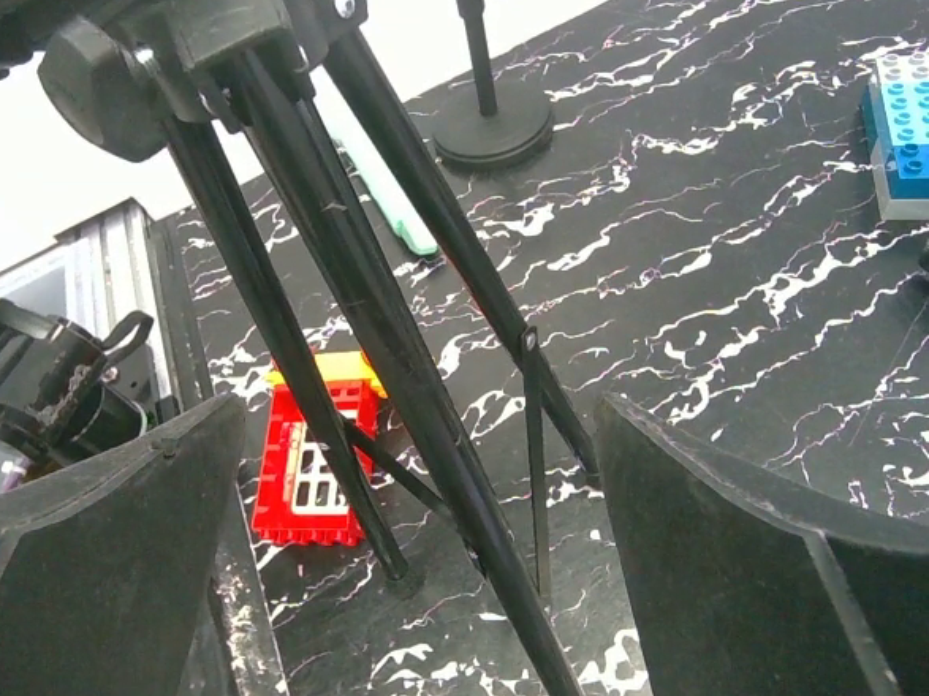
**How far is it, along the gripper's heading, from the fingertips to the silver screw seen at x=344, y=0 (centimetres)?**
Roughly 6.9 centimetres.

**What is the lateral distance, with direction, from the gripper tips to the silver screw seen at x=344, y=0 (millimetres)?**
Estimate: 17 millimetres left.

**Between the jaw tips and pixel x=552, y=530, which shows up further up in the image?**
The jaw tips are further up in the image.

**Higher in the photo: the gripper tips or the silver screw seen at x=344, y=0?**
In the photo, the silver screw seen at x=344, y=0 appears higher than the gripper tips.

